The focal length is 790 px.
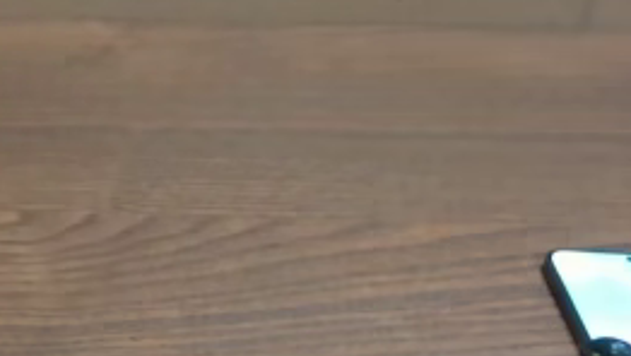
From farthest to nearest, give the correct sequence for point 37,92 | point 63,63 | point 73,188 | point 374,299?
1. point 63,63
2. point 37,92
3. point 73,188
4. point 374,299

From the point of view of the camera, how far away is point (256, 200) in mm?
417

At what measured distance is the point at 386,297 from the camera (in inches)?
14.46

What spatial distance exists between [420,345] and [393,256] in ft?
0.186

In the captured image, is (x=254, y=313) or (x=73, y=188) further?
(x=73, y=188)

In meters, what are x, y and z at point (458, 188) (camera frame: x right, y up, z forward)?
(0.073, -0.005, 0.445)

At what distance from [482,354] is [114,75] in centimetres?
30.1

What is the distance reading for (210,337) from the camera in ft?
1.092

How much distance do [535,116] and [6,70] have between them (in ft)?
1.134

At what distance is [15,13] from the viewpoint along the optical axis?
0.579m

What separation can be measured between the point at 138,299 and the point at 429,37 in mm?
351

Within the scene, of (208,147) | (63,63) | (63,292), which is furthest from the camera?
(63,63)

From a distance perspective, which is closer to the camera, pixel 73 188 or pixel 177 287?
pixel 177 287

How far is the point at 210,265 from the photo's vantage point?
1.216 ft

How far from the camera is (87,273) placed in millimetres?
355

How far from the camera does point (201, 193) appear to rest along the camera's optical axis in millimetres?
417

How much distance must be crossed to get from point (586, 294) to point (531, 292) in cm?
2.3

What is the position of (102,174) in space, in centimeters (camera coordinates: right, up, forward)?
(-11.7, 0.1, 42.0)

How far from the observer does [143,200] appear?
0.406m

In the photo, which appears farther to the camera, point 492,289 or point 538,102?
point 538,102

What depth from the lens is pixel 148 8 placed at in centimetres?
59.4

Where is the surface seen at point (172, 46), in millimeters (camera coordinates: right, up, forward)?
(-105, 96, 562)
